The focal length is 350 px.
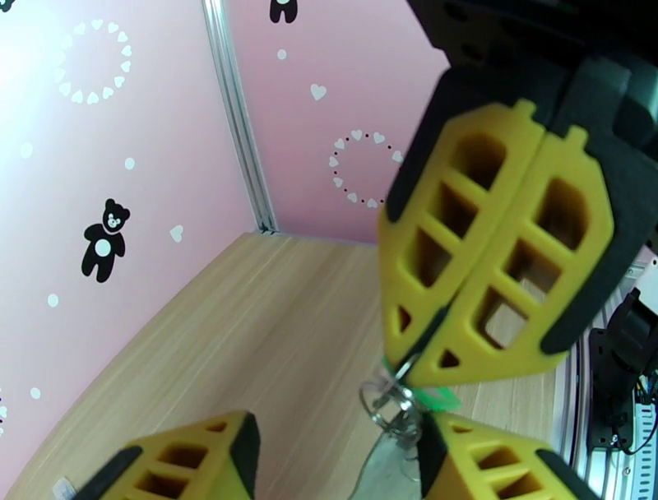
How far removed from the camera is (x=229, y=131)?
2.468ft

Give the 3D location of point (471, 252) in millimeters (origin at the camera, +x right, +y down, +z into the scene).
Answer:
(26, -1, 64)

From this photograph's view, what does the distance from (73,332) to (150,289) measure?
0.197 metres

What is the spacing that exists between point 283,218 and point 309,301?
0.356m

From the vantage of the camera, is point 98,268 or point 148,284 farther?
point 148,284

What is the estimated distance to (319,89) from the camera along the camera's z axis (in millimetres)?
638

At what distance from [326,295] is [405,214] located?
51.5cm

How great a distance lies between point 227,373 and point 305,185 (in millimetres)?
472

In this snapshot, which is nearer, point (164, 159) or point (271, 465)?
point (271, 465)

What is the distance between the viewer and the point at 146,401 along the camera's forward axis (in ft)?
1.423

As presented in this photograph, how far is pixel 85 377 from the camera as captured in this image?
0.465m

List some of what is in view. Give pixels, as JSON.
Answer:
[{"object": "keys", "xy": [400, 415]}]

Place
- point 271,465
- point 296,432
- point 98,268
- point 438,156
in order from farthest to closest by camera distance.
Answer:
point 98,268 → point 296,432 → point 271,465 → point 438,156

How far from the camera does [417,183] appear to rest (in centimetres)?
7.1

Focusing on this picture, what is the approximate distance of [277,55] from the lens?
24.79 inches

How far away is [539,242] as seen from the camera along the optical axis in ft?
0.179

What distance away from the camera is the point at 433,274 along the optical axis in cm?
7.9

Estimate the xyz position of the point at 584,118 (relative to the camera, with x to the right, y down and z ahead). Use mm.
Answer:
(44, -25, 45)
